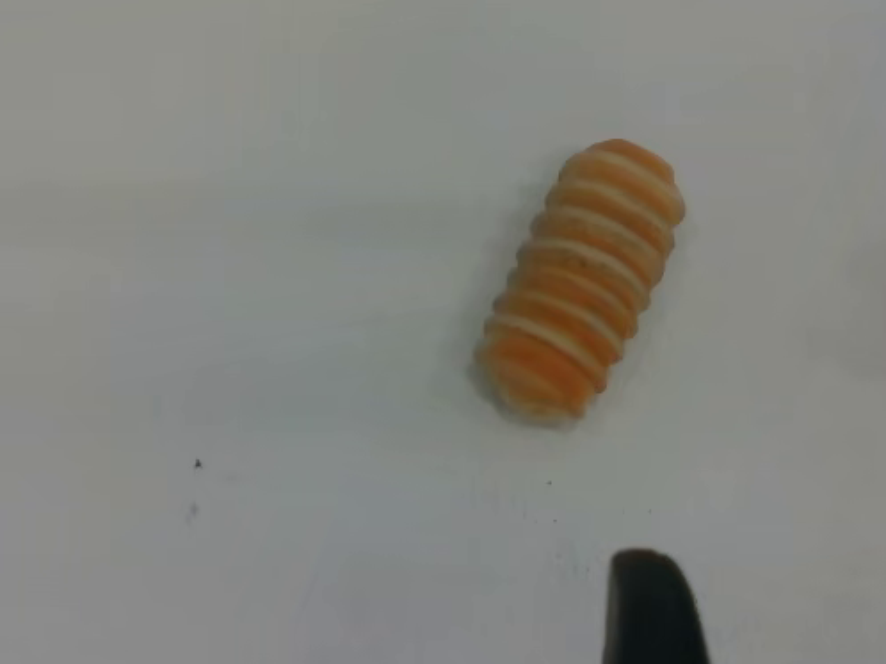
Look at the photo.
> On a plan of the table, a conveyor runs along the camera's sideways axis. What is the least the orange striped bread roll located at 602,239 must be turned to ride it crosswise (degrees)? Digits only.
21
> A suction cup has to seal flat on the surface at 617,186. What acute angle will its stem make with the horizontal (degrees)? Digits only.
79
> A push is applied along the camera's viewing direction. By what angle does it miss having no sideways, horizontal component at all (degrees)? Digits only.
28
